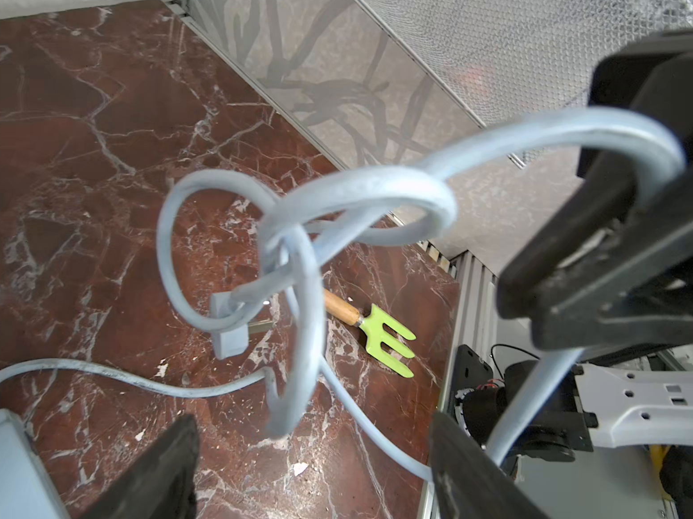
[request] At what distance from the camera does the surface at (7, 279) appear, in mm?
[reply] 219 millimetres.
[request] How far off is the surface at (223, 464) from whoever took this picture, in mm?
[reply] 257 millimetres.
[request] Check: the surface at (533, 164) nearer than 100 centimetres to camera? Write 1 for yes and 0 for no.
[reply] 1
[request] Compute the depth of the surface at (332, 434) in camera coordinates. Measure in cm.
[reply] 32.7 centimetres.
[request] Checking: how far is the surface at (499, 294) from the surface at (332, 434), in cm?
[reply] 30.0 centimetres.
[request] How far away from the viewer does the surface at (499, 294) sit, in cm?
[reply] 8.8 centimetres.
